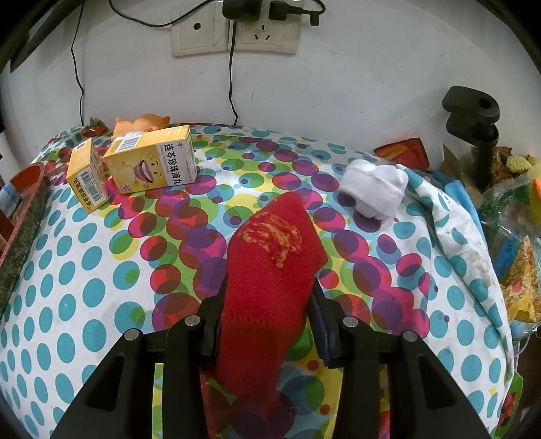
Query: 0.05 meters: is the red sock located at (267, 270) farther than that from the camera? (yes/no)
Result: Yes.
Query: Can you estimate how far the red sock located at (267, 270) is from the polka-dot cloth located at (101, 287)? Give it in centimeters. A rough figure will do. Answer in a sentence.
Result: The polka-dot cloth located at (101, 287) and the red sock located at (267, 270) sit about 13 centimeters from each other.
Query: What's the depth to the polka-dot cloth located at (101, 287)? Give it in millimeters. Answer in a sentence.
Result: The z-distance from the camera to the polka-dot cloth located at (101, 287) is 115 millimeters.
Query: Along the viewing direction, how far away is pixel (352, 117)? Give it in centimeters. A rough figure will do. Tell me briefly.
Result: Along the camera's viewing axis, pixel (352, 117) is 24 centimeters out.
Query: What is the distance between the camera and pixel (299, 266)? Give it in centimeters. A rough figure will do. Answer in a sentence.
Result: From where the picture was taken, pixel (299, 266) is about 10 centimeters away.
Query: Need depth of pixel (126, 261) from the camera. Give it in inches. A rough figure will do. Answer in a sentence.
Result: In this image, the depth of pixel (126, 261) is roughly 5 inches.
